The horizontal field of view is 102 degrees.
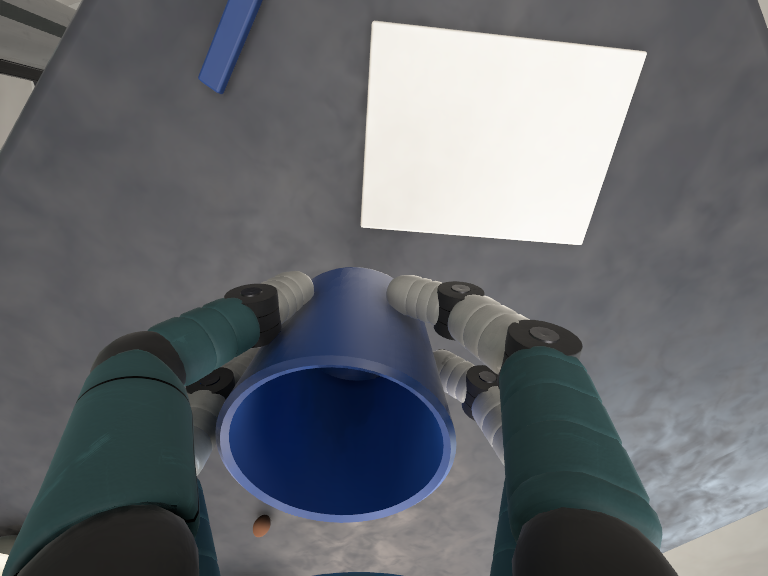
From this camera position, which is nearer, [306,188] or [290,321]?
[290,321]

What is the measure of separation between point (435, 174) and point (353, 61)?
91 mm

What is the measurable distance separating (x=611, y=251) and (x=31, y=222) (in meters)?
0.466

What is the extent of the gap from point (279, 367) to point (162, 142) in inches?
8.95

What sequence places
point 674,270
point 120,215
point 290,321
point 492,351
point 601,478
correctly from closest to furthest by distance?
point 601,478 < point 492,351 < point 290,321 < point 120,215 < point 674,270

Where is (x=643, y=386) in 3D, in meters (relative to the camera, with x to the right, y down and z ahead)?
(0.265, 0.100, 0.316)

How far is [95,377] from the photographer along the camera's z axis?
0.061 metres

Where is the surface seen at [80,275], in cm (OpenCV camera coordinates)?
(-25.4, -1.0, 25.9)

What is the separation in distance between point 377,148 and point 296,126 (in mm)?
59

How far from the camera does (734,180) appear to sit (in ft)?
0.783

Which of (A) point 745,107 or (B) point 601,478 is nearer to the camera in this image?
(B) point 601,478

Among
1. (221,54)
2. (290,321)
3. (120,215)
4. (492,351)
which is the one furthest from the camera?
(120,215)

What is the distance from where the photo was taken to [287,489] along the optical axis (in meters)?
0.115

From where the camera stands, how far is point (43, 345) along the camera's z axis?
285 mm

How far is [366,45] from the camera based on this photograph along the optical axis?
202mm

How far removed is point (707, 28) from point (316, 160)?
0.272 m

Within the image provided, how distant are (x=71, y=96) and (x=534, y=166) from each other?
325mm

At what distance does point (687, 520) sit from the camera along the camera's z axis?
404 millimetres

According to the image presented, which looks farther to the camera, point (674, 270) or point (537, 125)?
point (674, 270)

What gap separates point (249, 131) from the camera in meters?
0.220

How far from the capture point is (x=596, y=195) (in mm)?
235

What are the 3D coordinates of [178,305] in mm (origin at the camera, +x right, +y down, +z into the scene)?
(-180, 15, 272)

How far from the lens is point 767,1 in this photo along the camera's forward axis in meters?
0.784
